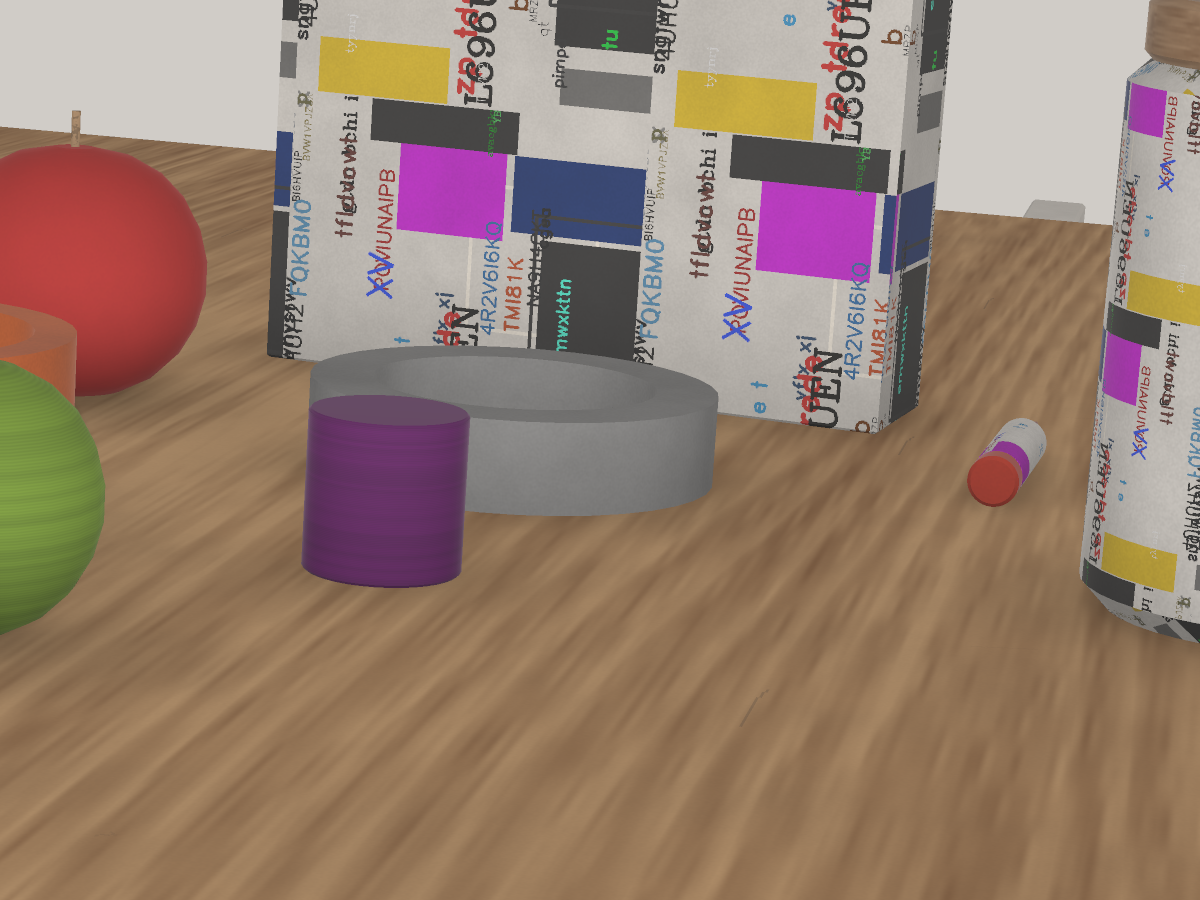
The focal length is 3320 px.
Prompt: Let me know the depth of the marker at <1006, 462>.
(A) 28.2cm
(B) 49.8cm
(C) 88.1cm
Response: (C)

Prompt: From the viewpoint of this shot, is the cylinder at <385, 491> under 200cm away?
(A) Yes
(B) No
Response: (A)

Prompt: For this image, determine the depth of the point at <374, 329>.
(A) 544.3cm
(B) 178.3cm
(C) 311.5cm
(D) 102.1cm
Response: (D)

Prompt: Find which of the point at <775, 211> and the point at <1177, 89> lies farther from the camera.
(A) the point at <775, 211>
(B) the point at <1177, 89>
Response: (A)

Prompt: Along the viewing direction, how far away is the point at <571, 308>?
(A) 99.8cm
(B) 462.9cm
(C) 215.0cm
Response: (A)

